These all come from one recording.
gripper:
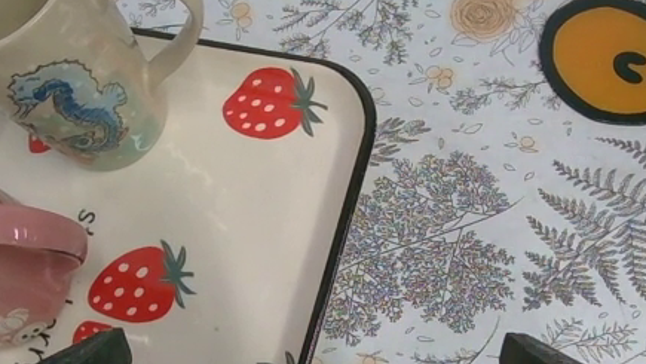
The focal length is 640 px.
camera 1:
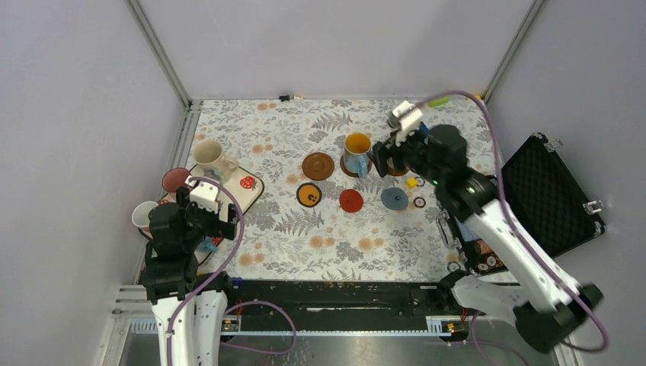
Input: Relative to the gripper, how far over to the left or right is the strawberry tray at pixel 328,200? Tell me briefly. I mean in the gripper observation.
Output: Maybe 0.6 centimetres right.
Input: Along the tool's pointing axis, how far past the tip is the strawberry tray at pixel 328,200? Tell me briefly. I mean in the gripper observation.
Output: Approx. 18.9 centimetres.
